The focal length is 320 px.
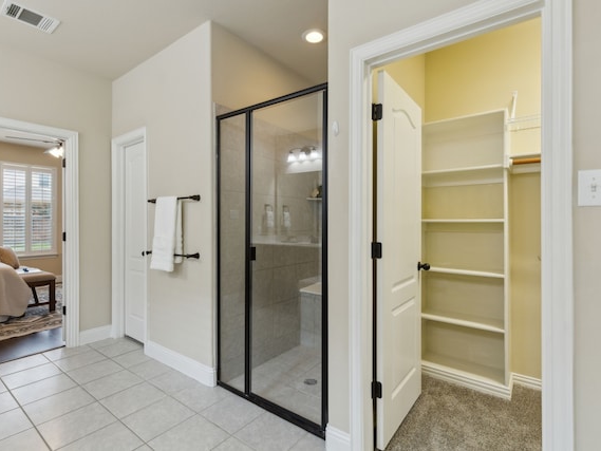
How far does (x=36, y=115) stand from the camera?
121 inches

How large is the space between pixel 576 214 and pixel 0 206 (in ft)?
26.7

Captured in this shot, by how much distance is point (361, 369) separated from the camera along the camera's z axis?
5.48 ft

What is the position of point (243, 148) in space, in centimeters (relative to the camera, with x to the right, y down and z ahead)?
(-43, -57, 241)

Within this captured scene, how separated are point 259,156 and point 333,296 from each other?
1.16 meters

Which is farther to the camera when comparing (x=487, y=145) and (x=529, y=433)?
(x=487, y=145)

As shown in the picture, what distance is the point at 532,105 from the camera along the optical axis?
2407mm

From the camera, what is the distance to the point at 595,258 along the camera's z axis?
1151mm

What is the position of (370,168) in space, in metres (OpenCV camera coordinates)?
(0.36, -0.30, 1.70)

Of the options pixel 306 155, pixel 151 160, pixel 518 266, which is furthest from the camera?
pixel 151 160

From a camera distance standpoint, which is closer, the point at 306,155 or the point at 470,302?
the point at 306,155

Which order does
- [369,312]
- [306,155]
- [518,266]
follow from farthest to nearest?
[518,266]
[306,155]
[369,312]

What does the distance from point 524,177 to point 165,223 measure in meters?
2.88

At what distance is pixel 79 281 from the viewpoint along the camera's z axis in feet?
10.9

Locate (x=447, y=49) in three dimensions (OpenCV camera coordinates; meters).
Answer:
(1.24, -1.49, 2.76)

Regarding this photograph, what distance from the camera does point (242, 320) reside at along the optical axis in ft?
8.11

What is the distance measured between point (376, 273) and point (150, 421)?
1.73 m

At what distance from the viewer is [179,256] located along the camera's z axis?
271cm

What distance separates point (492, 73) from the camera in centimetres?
257

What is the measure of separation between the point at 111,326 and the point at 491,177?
400cm

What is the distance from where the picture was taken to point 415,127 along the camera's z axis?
2208 millimetres

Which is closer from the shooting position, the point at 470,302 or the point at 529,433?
the point at 529,433

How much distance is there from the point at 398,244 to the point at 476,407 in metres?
1.33
